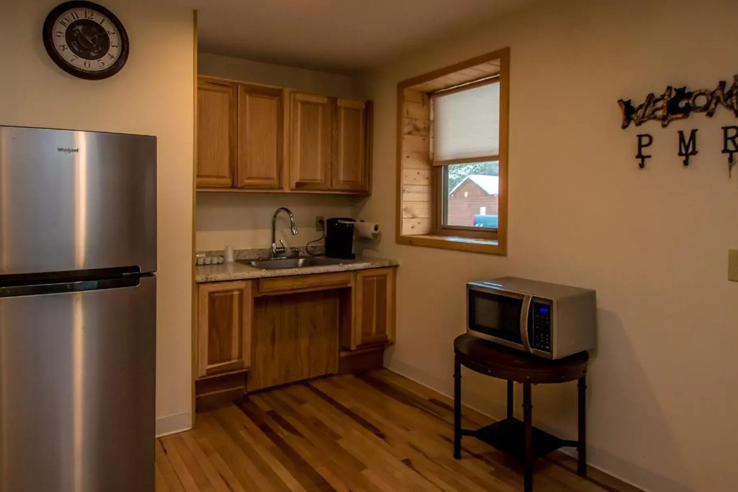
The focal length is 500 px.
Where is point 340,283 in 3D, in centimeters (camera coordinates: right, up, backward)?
(-21, -27, -359)

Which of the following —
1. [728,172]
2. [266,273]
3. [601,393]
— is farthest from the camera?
[266,273]

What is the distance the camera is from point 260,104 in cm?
346

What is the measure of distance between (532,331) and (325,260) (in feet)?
6.19

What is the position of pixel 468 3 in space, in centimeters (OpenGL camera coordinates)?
(54, 133, -283)

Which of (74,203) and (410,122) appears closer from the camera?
(74,203)

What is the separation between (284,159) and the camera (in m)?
3.59

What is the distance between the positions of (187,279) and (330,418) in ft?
4.03

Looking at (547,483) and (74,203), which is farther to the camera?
(547,483)

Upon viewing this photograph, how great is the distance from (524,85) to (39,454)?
2.93m

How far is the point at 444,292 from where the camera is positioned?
11.4ft

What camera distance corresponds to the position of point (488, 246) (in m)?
3.14

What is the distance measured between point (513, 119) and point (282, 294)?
1.81 metres

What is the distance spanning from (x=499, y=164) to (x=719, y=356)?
1.44m

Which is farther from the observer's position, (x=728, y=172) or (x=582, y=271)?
(x=582, y=271)

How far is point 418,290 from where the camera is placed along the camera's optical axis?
12.1 ft

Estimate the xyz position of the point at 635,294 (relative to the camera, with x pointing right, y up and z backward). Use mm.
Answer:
(1241, -228, -2460)

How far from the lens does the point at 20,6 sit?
89.7 inches

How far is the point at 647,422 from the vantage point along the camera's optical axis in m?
2.41

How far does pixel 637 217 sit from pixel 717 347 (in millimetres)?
634

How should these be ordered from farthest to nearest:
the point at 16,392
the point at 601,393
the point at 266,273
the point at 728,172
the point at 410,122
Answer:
the point at 410,122 > the point at 266,273 > the point at 601,393 > the point at 728,172 > the point at 16,392

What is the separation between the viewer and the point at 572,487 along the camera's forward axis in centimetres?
244

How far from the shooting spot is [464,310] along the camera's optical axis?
3319 millimetres
